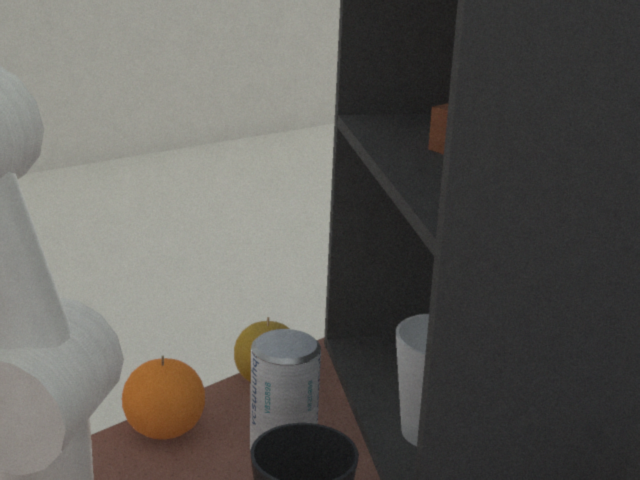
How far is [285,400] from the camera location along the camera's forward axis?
906mm

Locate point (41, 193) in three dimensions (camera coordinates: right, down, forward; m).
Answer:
(-1.159, -0.193, 4.050)

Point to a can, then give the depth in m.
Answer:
[283,380], 0.898 m

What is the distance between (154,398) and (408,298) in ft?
1.162

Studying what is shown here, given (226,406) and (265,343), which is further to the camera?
(226,406)

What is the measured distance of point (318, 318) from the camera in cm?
310.2

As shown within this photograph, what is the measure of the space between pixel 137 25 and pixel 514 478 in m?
3.840

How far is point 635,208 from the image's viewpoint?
74.1cm

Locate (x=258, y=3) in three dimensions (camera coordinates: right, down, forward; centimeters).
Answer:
(-29.6, -113.8, 468.3)

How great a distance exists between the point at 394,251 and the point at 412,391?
0.236m

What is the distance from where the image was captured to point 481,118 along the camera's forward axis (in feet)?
2.256

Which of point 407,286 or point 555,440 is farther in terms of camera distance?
point 407,286

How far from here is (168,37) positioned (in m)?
4.459

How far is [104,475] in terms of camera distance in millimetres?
921

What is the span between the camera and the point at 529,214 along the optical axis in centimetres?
72.5

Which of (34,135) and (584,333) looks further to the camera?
(584,333)

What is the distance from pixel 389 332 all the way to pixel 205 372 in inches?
65.63

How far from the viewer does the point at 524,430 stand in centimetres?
80.3
